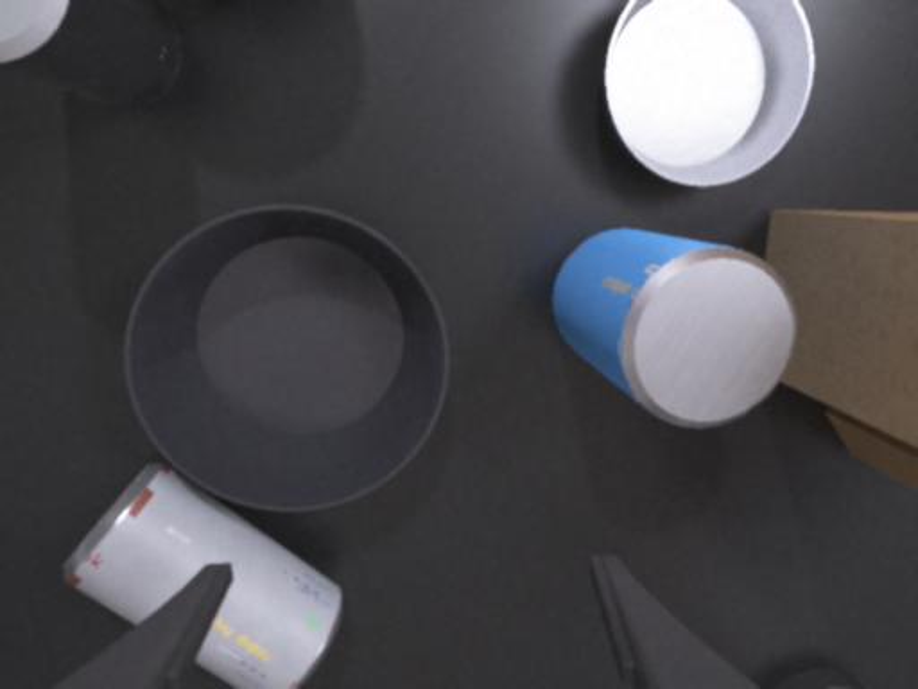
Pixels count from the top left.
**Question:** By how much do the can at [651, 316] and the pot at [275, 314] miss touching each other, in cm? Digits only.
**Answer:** 6

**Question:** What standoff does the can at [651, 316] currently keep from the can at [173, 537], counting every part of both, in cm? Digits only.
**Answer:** 18

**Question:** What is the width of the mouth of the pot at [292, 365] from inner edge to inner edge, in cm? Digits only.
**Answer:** 14

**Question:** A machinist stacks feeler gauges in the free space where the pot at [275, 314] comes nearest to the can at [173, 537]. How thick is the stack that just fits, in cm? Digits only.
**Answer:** 2

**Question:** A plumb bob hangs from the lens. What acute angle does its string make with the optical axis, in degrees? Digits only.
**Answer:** 15

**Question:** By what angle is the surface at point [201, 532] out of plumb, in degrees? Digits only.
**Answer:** 29

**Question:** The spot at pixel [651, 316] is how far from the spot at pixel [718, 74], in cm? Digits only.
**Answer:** 16

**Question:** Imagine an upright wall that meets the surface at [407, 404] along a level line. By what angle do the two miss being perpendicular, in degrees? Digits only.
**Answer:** 68

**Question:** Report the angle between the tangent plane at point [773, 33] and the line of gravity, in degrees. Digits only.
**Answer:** 27

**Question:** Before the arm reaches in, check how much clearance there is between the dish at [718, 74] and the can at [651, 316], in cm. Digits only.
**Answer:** 3

